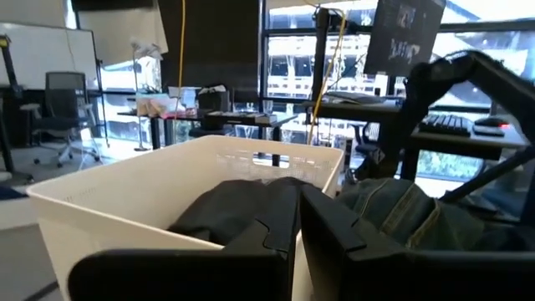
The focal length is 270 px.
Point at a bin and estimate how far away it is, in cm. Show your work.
Pixel: (118, 206)
Endpoints: (46, 244), (329, 148)
Apparent size = sqrt((329 - 46)^2 + (244 - 148)^2) = 299 px
Physical size: about 43.6 cm
Depth = focal length * physical size / apparent size = 270 * 43.6 / 299 = 39.4 cm
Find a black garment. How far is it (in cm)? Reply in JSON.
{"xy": [220, 214], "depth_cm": 39.7}
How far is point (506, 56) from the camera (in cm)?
307.3
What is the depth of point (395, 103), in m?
1.109
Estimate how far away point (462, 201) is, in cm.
72.0
